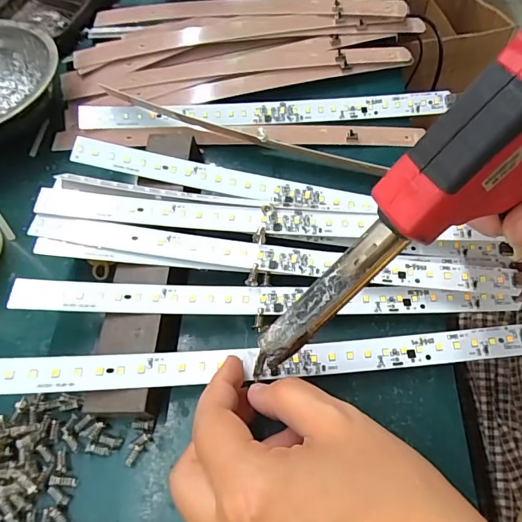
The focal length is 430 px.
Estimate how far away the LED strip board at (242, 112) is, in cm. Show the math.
Edges: (78, 119), (449, 105)
Real size ~ 28.8 cm
Apparent size = sqrt((449 - 78)**2 + (119 - 105)**2) = 371 px
Distance from the camera = focal length * real size / apparent size = 430 * 28.8 / 371 = 33.4 cm
